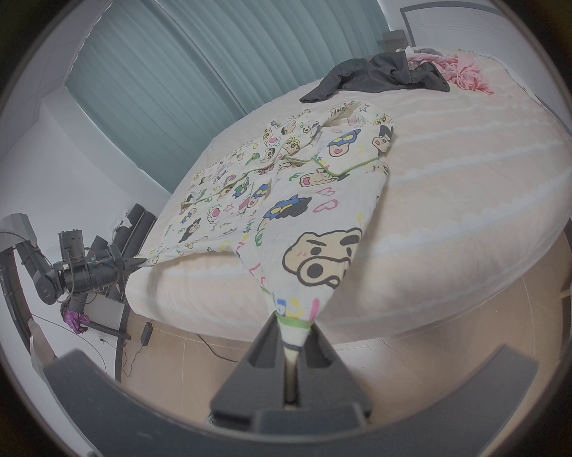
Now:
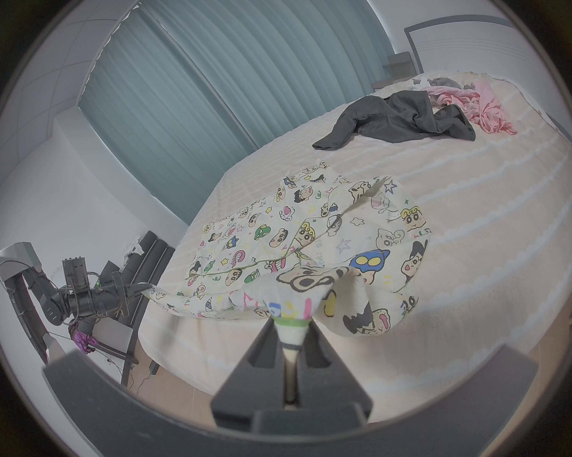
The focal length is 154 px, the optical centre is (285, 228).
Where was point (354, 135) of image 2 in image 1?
[339, 90]
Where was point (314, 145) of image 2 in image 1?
[301, 100]
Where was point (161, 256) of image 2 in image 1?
[149, 229]
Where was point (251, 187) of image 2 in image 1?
[241, 138]
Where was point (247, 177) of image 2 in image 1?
[237, 134]
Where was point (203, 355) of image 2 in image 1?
[186, 268]
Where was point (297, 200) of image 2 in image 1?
[282, 134]
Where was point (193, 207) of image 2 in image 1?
[181, 178]
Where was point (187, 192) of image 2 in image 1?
[175, 162]
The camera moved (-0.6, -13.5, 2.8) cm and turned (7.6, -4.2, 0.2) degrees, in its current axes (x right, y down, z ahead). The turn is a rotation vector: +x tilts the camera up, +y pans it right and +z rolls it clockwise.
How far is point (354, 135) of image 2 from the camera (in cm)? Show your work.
Match in image 1: (339, 90)
Lens distortion: too large to triangulate
Depth by eye: about 46.8 cm
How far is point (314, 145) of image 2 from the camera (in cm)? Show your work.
Match in image 1: (301, 100)
Lens distortion: too large to triangulate
Depth by eye: about 53.7 cm
